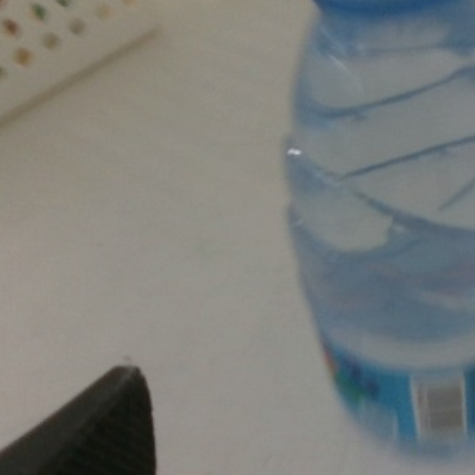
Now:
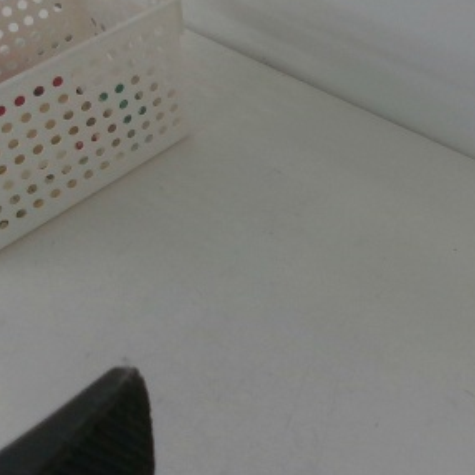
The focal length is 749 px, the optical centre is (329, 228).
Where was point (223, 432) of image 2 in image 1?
out of view
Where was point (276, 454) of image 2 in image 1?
out of view
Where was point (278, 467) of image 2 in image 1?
out of view
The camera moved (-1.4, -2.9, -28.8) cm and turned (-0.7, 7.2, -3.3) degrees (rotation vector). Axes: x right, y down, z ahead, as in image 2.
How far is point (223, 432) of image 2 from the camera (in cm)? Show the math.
Same point in image 1: out of view, so can't triangulate
Depth ≈ 49.2 cm
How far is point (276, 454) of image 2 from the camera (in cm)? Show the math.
Same point in image 1: out of view, so can't triangulate
Depth ≈ 48.2 cm
